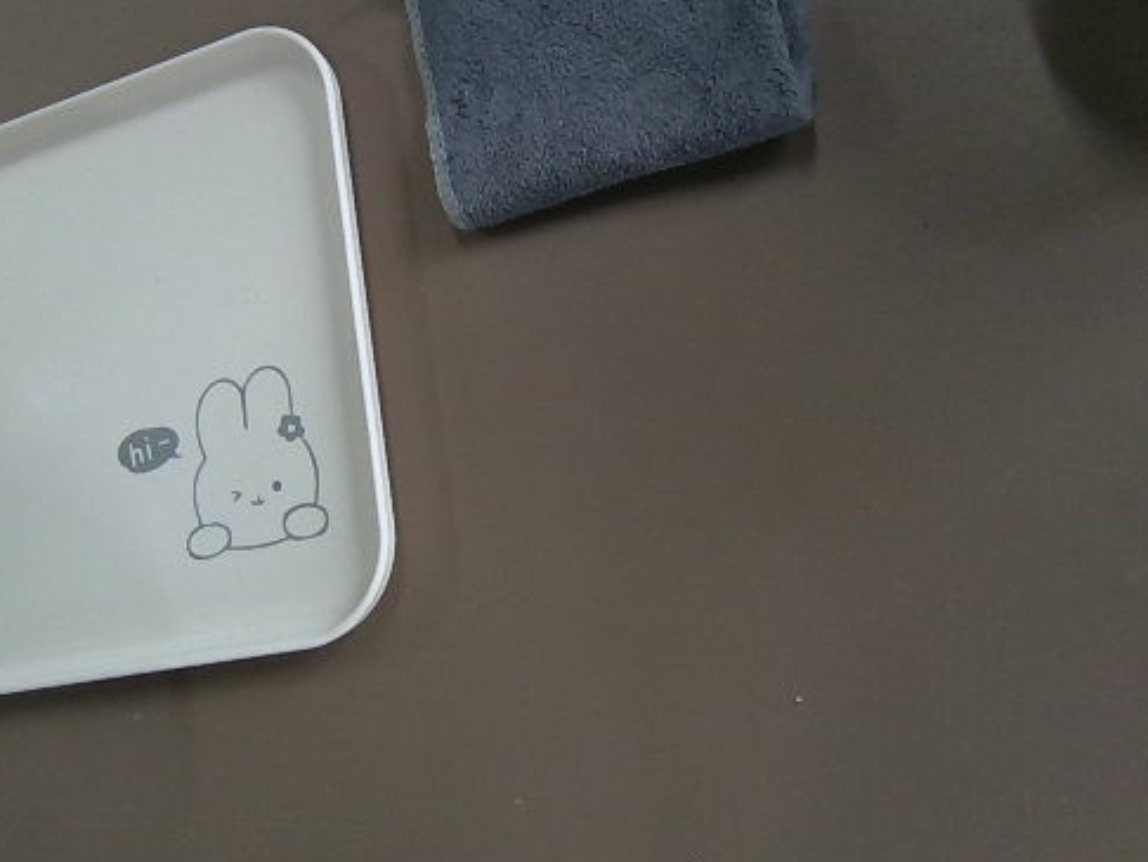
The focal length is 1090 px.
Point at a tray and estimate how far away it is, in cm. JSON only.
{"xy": [102, 461], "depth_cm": 41.5}
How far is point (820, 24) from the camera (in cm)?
33.4
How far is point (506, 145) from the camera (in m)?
0.356
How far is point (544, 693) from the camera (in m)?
0.339
